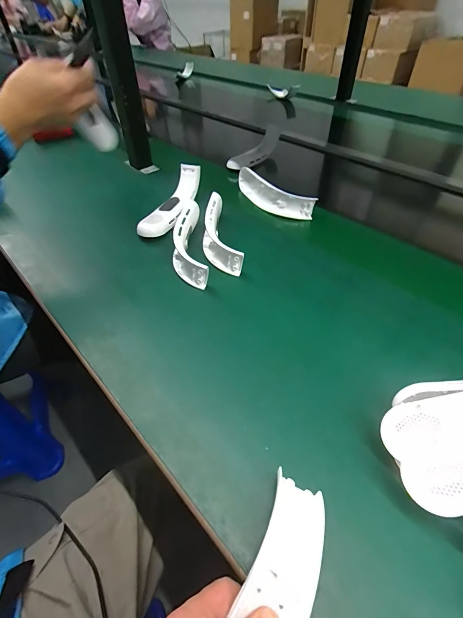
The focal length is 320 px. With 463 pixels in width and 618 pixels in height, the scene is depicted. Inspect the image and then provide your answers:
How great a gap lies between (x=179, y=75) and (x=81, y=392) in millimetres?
1674

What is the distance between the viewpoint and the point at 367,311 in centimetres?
42.2

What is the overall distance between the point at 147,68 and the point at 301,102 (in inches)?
57.98

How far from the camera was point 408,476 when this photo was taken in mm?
261

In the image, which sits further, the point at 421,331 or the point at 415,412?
the point at 421,331

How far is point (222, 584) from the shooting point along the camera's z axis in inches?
8.90

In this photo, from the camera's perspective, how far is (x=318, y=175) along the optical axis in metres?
1.229

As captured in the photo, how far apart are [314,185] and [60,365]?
113.6cm

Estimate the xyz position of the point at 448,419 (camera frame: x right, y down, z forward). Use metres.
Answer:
(0.190, 0.097, 0.280)

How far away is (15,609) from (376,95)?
5.591ft

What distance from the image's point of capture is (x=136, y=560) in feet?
1.579

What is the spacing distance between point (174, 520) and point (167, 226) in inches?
20.62

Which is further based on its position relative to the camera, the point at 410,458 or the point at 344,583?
the point at 410,458

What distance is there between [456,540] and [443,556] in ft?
0.058

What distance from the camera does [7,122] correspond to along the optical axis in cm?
46.3

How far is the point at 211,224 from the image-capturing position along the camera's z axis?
1.692 ft

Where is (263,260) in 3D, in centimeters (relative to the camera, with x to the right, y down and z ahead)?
(5.2, -8.0, 52.4)

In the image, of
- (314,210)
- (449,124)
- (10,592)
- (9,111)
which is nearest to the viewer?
(10,592)

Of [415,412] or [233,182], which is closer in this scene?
[415,412]

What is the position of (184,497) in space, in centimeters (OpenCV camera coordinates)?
(-4.1, 16.7, 28.2)

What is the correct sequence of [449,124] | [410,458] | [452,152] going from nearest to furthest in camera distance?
[410,458]
[449,124]
[452,152]

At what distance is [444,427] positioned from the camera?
278mm

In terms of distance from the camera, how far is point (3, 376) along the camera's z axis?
758 mm
